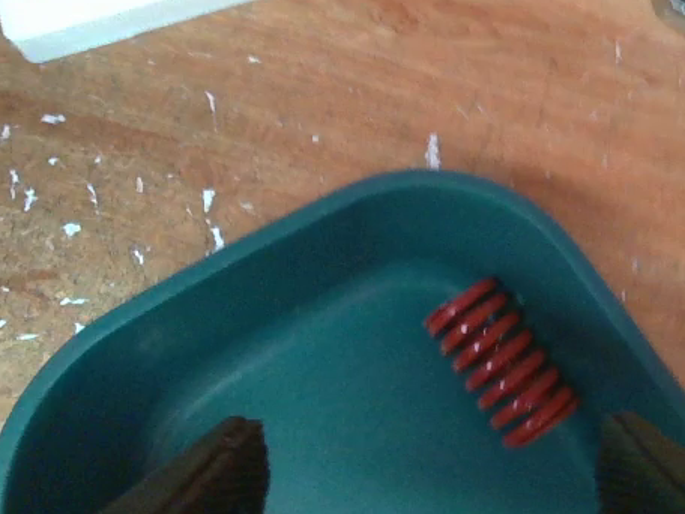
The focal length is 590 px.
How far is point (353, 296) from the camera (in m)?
0.215
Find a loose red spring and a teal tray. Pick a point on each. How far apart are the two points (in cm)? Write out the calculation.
Loose red spring: pixel (503, 361), depth ~ 19.0 cm
Teal tray: pixel (134, 380), depth ~ 17.0 cm
Offset across the image ~ 11.1 cm
Depth offset = 19.0 - 17.0 = 2.0 cm
Straight-line distance = sqrt(offset across the image**2 + depth offset**2) = sqrt(11.1**2 + 2.0**2) = 11.3 cm
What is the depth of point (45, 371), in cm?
14.2
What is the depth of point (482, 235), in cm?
18.2
